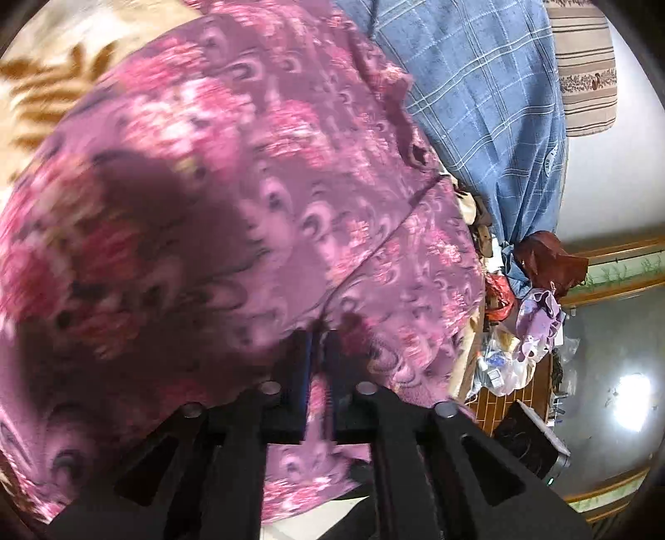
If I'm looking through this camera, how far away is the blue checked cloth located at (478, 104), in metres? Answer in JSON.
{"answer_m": 0.328}
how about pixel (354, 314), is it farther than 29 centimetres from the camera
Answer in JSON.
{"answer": false}
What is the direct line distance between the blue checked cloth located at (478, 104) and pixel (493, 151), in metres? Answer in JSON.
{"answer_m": 0.126}
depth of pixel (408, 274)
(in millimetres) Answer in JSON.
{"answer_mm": 193}
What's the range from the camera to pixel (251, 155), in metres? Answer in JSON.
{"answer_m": 0.102}
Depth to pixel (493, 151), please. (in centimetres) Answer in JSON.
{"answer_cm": 41.3}
